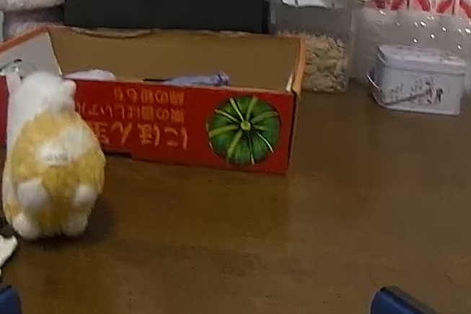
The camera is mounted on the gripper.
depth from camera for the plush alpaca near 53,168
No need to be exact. 28 cm.
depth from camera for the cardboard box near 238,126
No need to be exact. 42 cm.
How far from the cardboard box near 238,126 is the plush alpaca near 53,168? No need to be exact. 18 cm.
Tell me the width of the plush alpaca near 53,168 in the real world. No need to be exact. 6 cm.
